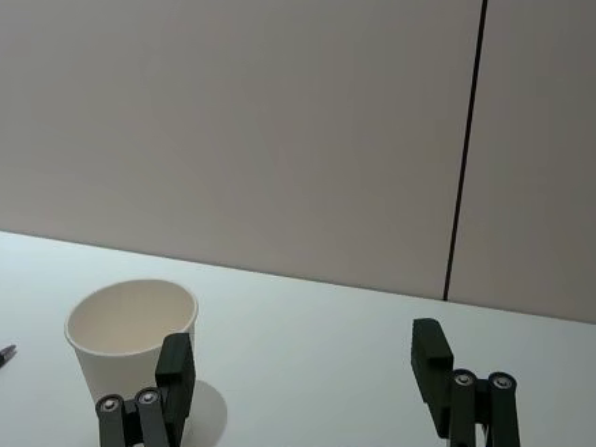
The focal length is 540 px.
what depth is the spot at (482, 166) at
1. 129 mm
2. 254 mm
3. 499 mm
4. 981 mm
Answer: 3
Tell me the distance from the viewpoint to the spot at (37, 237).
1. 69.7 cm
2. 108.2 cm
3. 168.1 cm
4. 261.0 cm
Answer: 1
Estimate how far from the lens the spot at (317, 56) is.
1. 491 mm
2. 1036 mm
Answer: 1
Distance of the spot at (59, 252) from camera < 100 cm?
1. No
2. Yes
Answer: 2
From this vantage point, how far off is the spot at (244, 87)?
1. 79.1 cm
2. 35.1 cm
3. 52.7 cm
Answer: 3
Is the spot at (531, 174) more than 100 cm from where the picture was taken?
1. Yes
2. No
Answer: 2
